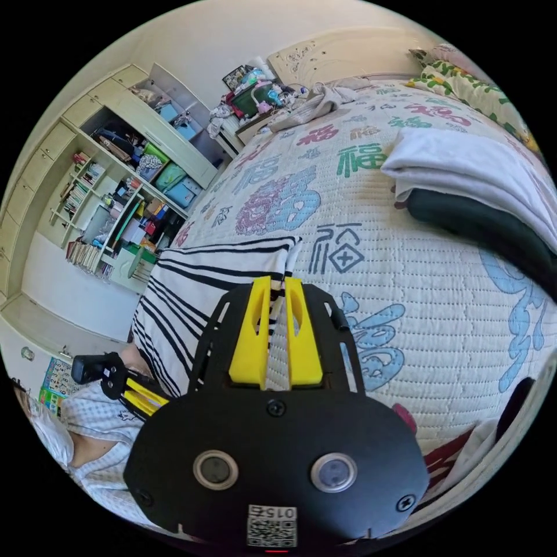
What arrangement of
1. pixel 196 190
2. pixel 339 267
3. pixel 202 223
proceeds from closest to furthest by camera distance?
pixel 339 267 < pixel 202 223 < pixel 196 190

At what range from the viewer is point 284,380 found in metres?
0.171

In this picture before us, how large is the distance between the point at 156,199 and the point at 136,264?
1.016m

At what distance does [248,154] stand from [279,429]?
36.67 inches

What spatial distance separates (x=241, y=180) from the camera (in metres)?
0.467

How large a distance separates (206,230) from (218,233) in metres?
0.090

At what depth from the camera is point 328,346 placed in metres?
0.069

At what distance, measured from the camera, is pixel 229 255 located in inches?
12.28

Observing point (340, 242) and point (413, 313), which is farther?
point (340, 242)

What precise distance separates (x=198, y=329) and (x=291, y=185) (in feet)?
1.106

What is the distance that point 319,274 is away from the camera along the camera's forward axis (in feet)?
0.638

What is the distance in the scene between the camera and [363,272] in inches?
6.47

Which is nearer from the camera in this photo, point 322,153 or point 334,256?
point 334,256

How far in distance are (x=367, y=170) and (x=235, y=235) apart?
0.936 ft

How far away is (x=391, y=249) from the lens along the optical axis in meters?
0.154

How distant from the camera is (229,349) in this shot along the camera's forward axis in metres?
0.068

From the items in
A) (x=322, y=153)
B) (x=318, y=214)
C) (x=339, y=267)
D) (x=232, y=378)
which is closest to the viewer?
(x=232, y=378)

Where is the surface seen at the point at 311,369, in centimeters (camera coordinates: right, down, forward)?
(1.4, 3.6, 6.1)

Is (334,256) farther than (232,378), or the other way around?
(334,256)

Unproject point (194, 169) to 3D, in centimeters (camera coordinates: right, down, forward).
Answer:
(-120.3, -159.8, 182.0)

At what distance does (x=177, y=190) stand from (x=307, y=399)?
104.22 inches

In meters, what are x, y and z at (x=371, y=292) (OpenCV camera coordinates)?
(0.096, 0.011, 0.153)

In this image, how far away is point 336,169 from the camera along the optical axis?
0.251 meters
